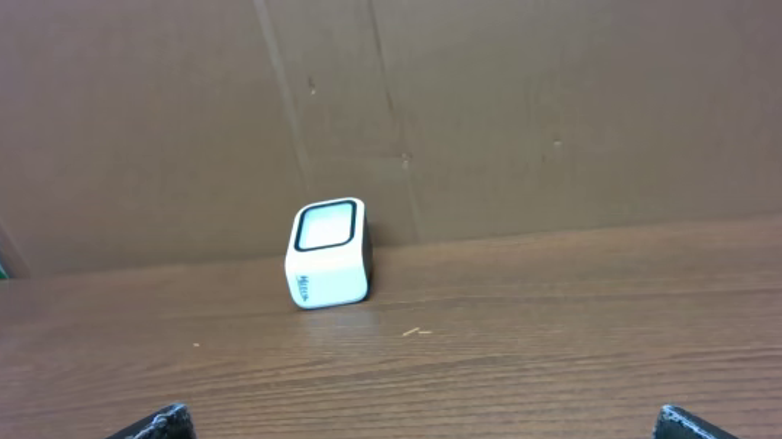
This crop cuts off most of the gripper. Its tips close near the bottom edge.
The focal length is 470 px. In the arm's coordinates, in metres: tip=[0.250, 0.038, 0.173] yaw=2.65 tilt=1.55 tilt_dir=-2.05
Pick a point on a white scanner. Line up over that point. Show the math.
White scanner: pixel (328, 254)
Going straight down, the gripper lands: below the picture
Gap right in the picture ≈ -0.132 m
Gap up in the picture ≈ 0.400 m
Picture right, in the arm's axes = (cos(yaw), sin(yaw)) = (cos(2.65), sin(2.65)) = (-0.882, 0.472)
Picture up, in the arm's axes = (-sin(yaw), cos(yaw)) = (-0.472, -0.882)
Move = gap right · picture right + gap up · picture up = -0.132 · (-0.882, 0.472) + 0.400 · (-0.472, -0.882) = (-0.072, -0.415) m
Goal = tip + move = (0.250, 0.038) + (-0.072, -0.415) = (0.178, -0.377) m
Distance to move = √((-0.072)² + (-0.415)²) = 0.421 m
Lined up already (within 0.02 m)? 0.421 ≥ 0.02, so no
